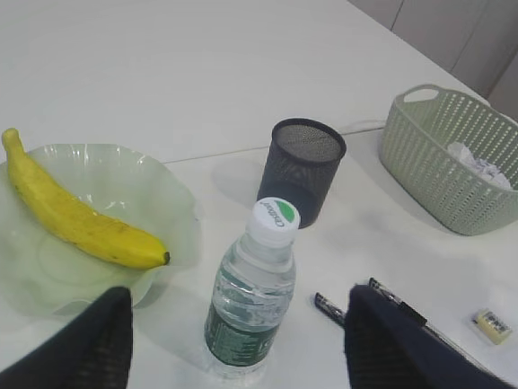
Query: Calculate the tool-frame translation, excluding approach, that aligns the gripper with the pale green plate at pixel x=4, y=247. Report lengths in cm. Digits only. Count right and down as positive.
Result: -22.0, 11.9
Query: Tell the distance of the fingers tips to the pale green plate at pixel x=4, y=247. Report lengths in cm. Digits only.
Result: 37.2
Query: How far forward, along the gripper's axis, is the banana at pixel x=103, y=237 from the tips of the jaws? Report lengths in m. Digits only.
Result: 0.279
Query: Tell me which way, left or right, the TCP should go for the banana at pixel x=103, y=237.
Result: left
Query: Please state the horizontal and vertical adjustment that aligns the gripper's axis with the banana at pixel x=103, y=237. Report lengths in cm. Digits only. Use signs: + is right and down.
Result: -12.6, 11.1
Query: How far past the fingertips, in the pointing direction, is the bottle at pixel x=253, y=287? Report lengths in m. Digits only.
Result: 0.159
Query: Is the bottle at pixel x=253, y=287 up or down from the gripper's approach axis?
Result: down
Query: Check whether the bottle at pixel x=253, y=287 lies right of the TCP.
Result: yes
